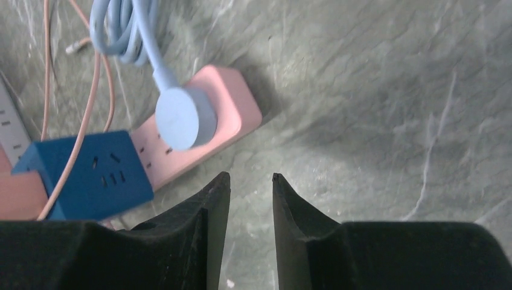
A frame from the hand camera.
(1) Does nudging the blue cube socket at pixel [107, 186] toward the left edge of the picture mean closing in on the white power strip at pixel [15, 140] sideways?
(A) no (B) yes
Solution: (B)
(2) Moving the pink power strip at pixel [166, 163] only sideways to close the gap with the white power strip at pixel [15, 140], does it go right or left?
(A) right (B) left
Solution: (B)
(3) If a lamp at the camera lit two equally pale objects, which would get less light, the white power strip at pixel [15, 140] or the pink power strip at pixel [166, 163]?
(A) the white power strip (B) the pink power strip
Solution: (A)
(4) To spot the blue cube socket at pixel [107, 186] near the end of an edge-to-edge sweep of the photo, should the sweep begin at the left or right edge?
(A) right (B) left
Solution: (A)
